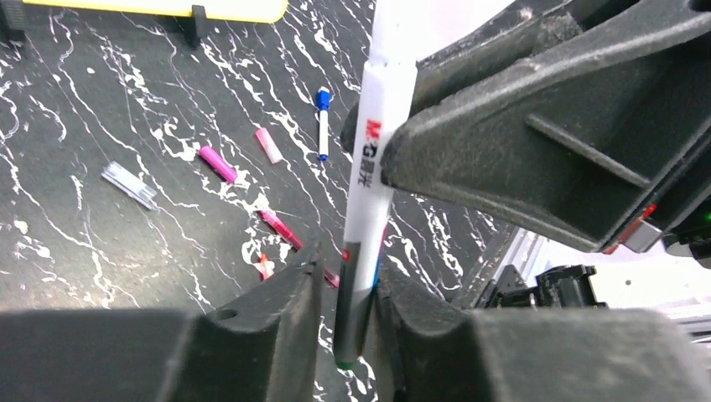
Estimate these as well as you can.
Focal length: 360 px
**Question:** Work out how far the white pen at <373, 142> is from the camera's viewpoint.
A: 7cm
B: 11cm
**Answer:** A

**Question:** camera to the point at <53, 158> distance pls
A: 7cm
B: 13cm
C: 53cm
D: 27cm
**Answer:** D

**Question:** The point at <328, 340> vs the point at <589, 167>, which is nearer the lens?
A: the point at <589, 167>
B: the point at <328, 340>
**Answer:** A

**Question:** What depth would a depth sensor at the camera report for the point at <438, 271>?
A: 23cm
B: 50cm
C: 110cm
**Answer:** B

